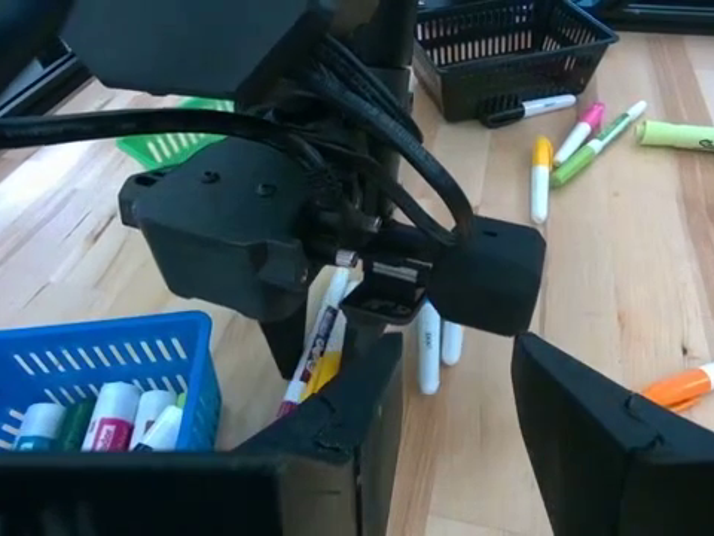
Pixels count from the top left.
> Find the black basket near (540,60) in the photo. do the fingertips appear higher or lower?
lower
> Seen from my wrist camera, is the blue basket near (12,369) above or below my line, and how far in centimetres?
down 6.0
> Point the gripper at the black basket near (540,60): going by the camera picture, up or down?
up
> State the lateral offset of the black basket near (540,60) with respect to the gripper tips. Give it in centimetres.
right 8.5
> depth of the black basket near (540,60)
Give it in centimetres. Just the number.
37.4
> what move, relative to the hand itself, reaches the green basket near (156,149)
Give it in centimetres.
left 18.5 / up 2.4 / forward 23.2
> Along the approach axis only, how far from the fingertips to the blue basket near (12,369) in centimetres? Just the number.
9.1
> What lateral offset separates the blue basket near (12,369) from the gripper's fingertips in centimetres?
left 19.4
